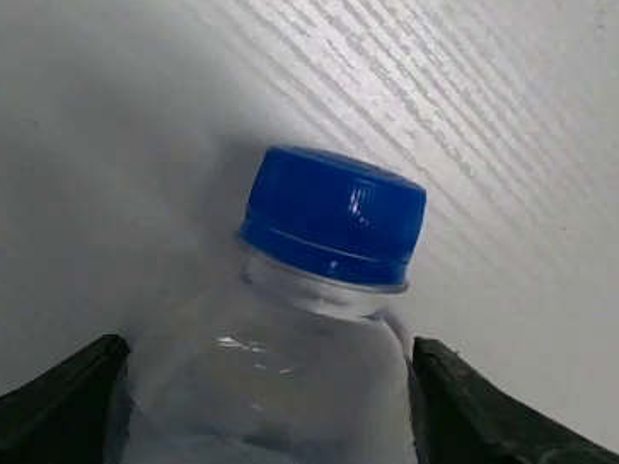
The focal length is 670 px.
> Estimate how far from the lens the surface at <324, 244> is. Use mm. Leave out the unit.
124
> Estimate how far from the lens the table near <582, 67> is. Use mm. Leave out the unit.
147
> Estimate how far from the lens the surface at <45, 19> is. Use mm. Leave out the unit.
128
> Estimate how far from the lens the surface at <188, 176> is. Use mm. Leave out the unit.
139
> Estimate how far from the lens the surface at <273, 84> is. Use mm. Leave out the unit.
137
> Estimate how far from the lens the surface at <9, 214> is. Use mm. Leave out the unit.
135
